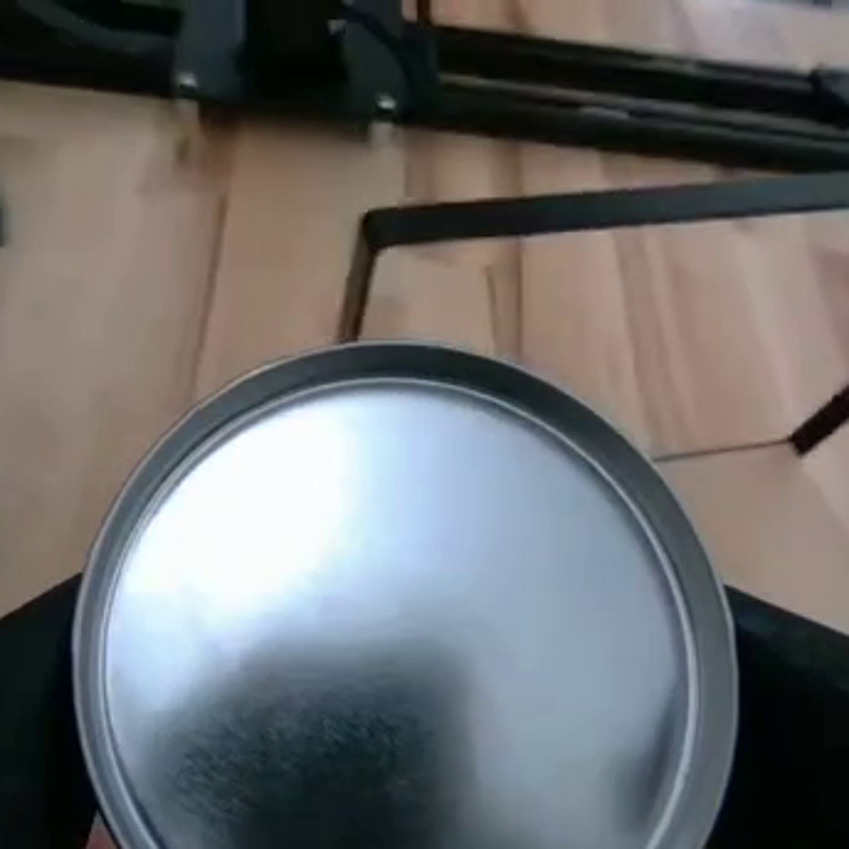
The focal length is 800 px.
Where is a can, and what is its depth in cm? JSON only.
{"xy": [403, 650], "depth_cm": 8.7}
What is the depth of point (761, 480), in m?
0.309
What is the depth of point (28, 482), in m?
0.326
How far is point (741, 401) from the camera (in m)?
0.384
